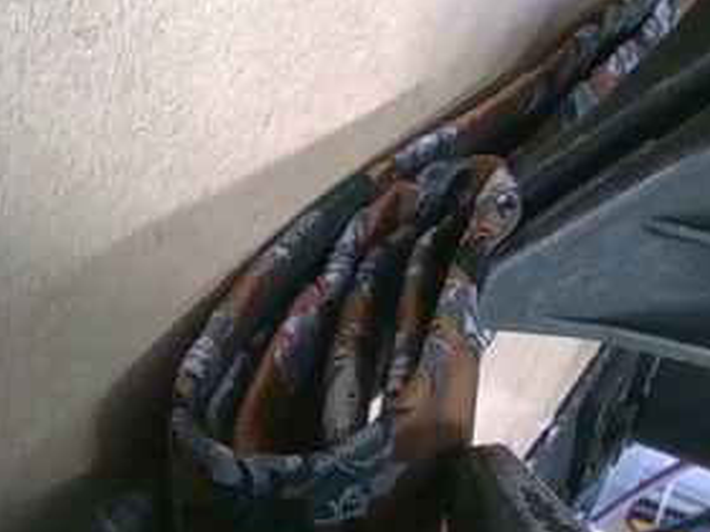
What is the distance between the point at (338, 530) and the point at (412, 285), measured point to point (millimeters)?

39 mm

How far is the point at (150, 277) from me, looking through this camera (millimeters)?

131 mm

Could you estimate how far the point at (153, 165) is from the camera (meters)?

0.124 m

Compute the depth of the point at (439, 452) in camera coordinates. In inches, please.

5.5 in

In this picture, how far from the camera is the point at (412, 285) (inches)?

6.1 in

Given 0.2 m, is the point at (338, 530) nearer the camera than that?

Yes

